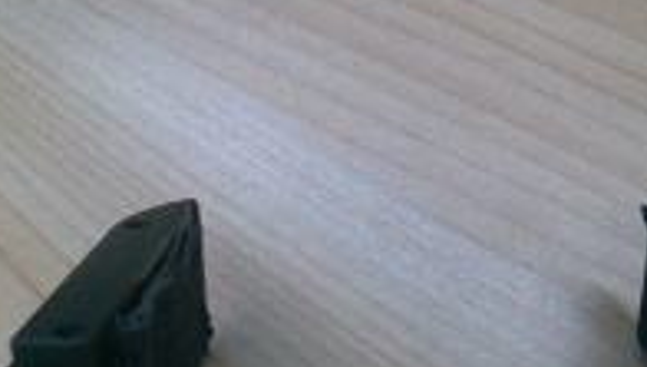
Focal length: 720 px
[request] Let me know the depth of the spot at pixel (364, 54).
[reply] 14.0cm
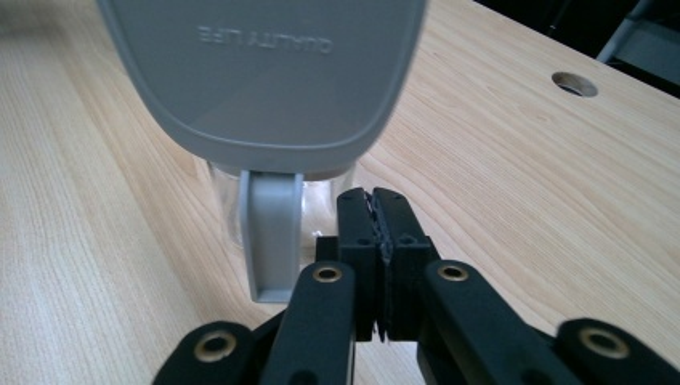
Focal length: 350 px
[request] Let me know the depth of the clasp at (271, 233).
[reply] 12.7cm
